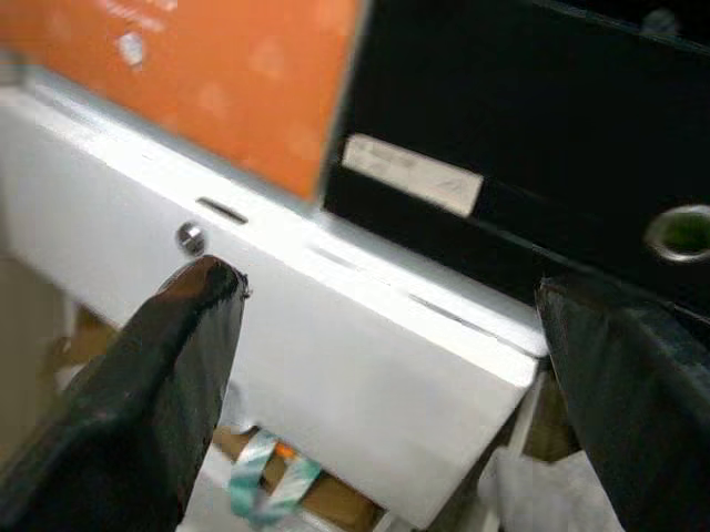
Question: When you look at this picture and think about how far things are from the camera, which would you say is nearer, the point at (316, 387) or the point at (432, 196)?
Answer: the point at (432, 196)

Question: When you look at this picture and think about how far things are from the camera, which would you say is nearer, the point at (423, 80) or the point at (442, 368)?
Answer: the point at (423, 80)

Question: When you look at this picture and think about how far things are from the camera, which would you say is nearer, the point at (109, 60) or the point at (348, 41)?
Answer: the point at (348, 41)

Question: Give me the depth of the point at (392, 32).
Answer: 18.5cm

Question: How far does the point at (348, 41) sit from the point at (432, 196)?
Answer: 7.7cm

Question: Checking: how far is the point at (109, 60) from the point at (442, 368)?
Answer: 25.9cm

